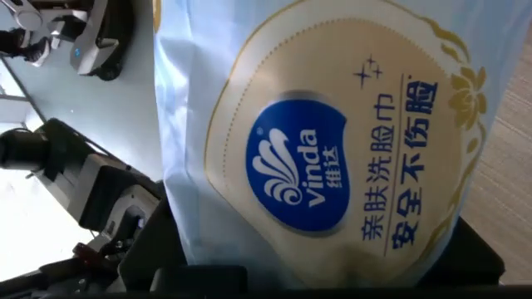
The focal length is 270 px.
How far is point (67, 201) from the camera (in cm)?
52.3
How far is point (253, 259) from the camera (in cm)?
7.0
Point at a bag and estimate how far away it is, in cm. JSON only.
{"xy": [329, 96], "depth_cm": 5.9}
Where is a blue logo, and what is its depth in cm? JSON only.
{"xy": [296, 169], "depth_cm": 6.3}
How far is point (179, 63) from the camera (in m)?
0.064
